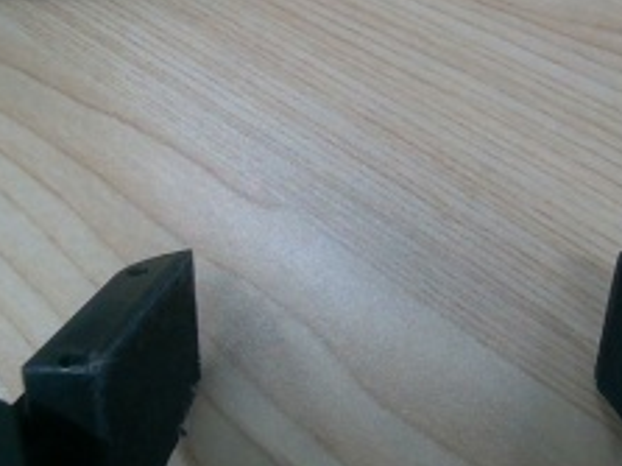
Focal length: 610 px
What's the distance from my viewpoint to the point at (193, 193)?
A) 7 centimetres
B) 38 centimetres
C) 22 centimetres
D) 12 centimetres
D
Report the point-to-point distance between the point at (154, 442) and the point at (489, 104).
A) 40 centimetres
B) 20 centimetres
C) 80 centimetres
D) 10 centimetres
D
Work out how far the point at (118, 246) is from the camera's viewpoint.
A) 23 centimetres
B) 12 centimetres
B
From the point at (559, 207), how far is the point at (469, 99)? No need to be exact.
3 centimetres.
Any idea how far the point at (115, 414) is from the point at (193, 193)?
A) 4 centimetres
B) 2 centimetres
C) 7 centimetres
C
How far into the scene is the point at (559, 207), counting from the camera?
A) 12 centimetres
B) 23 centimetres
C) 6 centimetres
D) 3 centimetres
A
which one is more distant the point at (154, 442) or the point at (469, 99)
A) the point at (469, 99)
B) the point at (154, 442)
A
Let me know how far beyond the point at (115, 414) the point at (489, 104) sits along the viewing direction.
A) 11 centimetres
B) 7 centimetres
B
